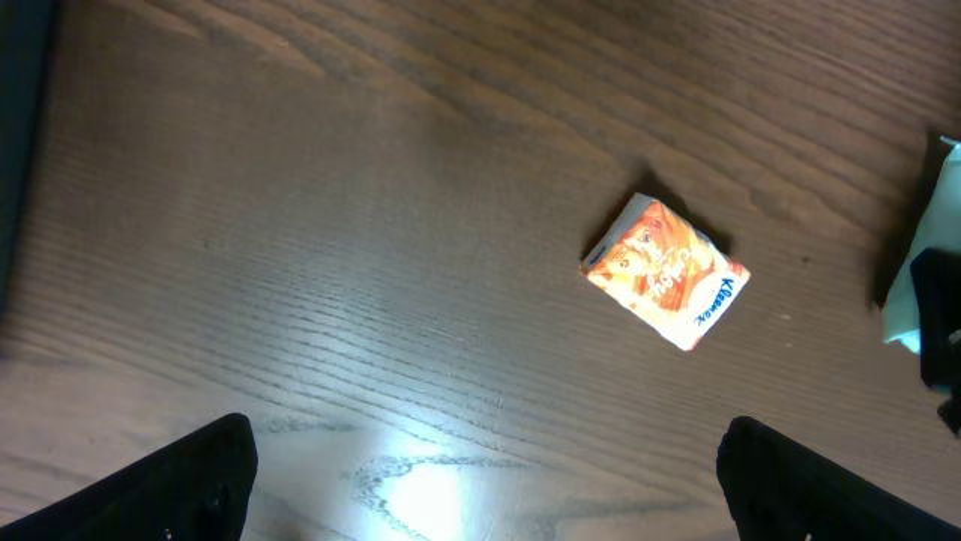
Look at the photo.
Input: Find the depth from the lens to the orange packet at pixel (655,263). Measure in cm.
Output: 24.7 centimetres
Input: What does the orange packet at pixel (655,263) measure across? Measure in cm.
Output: 5.2 centimetres
